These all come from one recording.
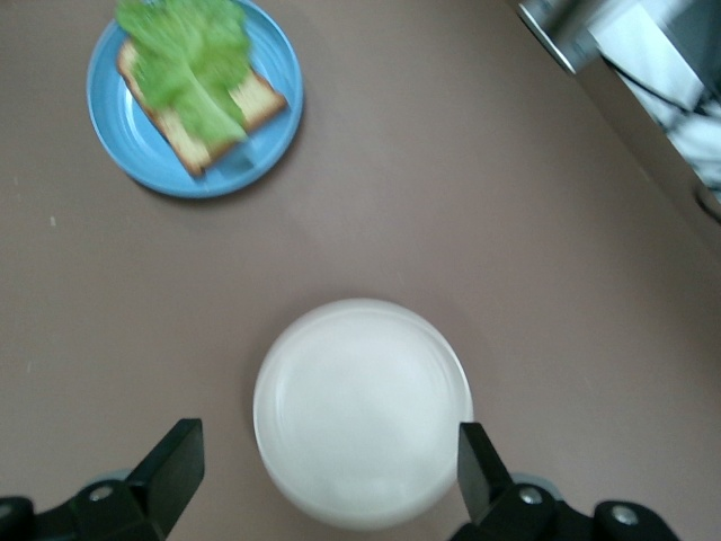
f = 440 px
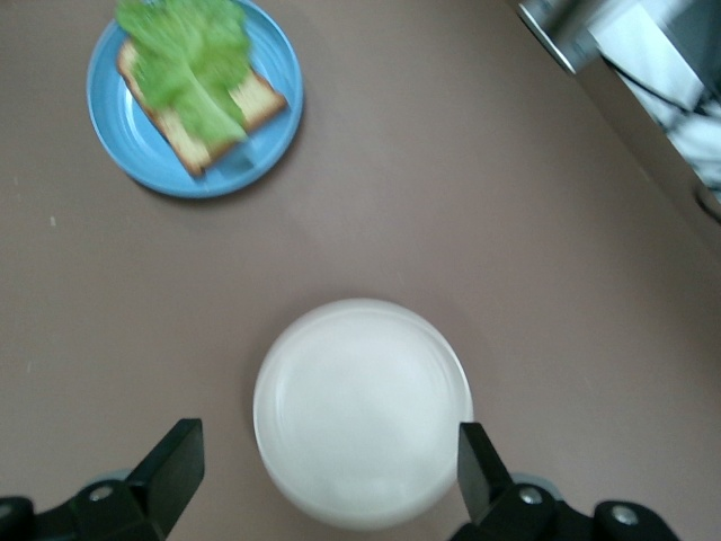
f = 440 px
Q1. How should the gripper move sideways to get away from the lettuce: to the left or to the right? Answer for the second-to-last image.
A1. Right.

